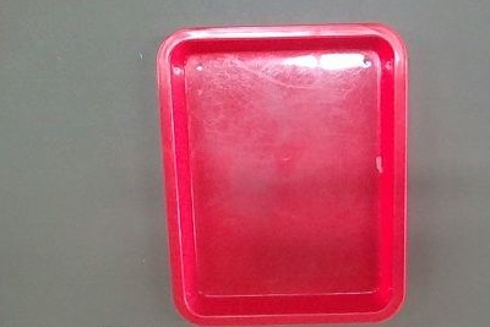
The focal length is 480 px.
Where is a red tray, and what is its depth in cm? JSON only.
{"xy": [283, 180], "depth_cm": 54.6}
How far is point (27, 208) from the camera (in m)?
0.554
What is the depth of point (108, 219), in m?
0.556
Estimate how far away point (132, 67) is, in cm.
52.9
